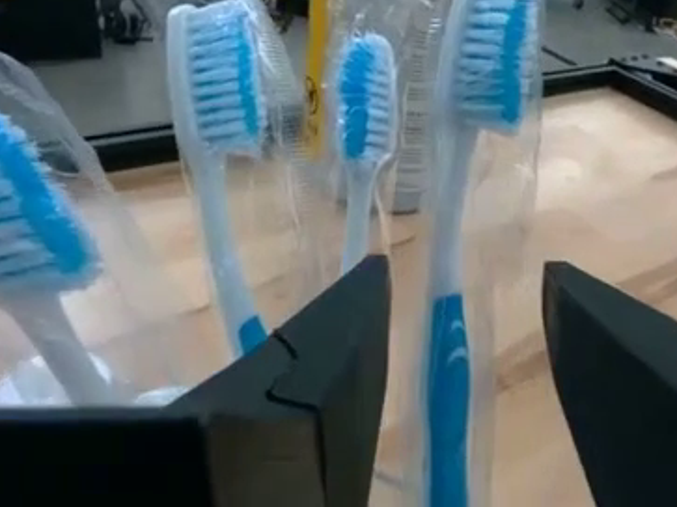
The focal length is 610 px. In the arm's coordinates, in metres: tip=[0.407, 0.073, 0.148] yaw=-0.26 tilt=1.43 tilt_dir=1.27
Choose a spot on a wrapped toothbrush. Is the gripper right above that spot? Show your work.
Wrapped toothbrush: at (474, 118)
Where the gripper would land: (454, 320)
Gap right in the picture ≈ -0.006 m (measured parallel to the ground, though from here the point appears right of the landing spot)
Gap up in the picture ≈ 0.014 m
Picture right, in the arm's axes = (cos(yaw), sin(yaw)) = (cos(-0.26), sin(-0.26)) = (0.966, -0.257)
Picture up, in the arm's axes = (-sin(yaw), cos(yaw)) = (0.257, 0.966)
Move = gap right × picture right + gap up × picture up = -0.006 × (0.966, -0.257) + 0.014 × (0.257, 0.966) = (-0.002, 0.015) m
Target = tip + move = (0.407, 0.073) + (-0.002, 0.015) = (0.405, 0.088) m
Length of the move = √((-0.002)² + 0.015²) = 0.015 m
Lined up (within 0.02 m)? 0.015 < 0.02, so yes
